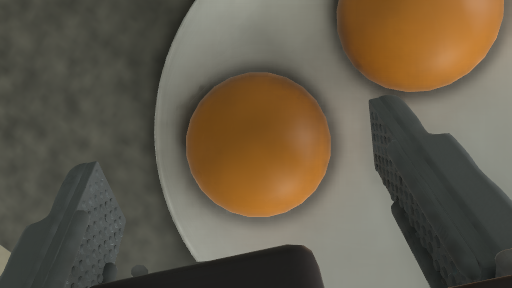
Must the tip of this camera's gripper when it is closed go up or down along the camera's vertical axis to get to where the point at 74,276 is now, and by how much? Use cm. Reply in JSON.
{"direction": "down", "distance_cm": 2.9}

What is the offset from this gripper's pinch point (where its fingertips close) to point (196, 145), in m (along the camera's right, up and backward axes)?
(-0.020, 0.006, -0.033)

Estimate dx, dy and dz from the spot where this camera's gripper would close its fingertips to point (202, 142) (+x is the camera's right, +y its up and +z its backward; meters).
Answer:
(-0.017, 0.007, -0.030)

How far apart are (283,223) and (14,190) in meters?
0.147

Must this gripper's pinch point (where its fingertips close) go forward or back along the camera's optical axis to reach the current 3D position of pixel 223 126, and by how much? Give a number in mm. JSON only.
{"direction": "forward", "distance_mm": 25}

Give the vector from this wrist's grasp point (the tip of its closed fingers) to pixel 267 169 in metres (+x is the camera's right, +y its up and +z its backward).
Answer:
(0.010, -0.004, -0.023)

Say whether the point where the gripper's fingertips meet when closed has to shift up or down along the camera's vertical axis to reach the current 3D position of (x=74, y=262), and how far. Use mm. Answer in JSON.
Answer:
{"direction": "down", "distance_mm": 26}

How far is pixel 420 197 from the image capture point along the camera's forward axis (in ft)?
0.347

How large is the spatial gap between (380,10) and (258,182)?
8.2cm

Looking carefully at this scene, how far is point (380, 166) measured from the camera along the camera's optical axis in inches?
5.98

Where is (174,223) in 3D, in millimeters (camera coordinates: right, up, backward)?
(-42, -41, -232)

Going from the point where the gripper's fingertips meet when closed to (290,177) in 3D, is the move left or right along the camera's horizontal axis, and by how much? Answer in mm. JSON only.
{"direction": "right", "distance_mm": 20}

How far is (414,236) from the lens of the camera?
124mm

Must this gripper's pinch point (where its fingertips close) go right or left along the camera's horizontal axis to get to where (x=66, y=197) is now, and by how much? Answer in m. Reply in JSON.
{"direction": "left", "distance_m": 0.052}

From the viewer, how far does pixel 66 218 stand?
0.127 meters

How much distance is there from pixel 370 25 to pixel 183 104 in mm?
90

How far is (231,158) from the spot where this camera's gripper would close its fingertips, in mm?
24

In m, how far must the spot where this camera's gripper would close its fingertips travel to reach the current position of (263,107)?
0.034

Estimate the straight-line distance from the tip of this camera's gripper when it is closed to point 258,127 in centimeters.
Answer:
2.6

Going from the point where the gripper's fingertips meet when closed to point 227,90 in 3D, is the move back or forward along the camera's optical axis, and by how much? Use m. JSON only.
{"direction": "forward", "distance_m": 0.033}
